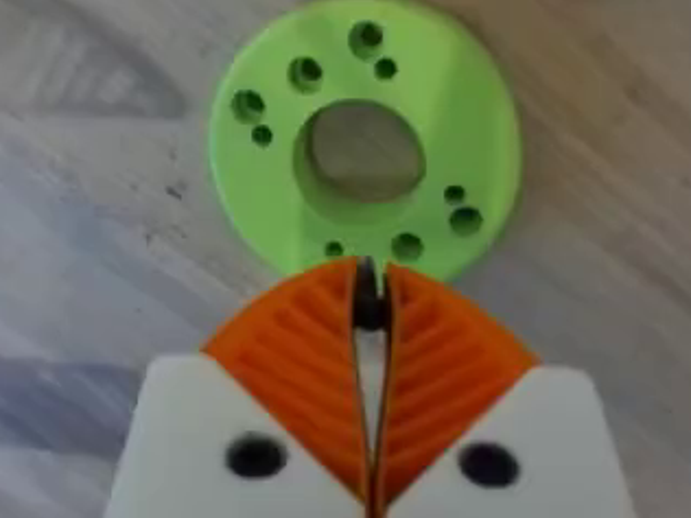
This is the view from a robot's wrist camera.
Compute the depth of the lime green disc @ (366, 132) in camera coordinates.
Roughly 9.4 inches
Compute the depth of the spot at (211, 508) in camera coordinates.
Roughly 5.0 inches
Compute the depth of the spot at (14, 484) in camera coordinates.
Roughly 13.5 inches
Compute the depth of the spot at (683, 453) in camera coordinates.
Roughly 10.9 inches
Compute the depth of the spot at (127, 1) in camera coordinates.
Roughly 9.3 inches
Compute the depth of the spot at (60, 368) in camera coordinates.
Roughly 12.1 inches
The spot at (663, 160) is how far from the camera?
Roughly 9.1 inches
